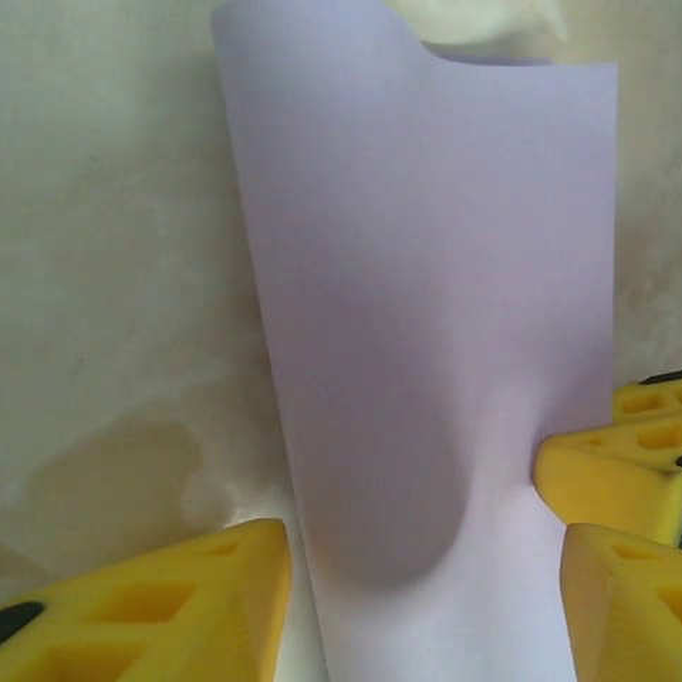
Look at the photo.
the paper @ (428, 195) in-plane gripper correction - right: 0 mm, up: 52 mm
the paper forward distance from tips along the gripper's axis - 35 mm
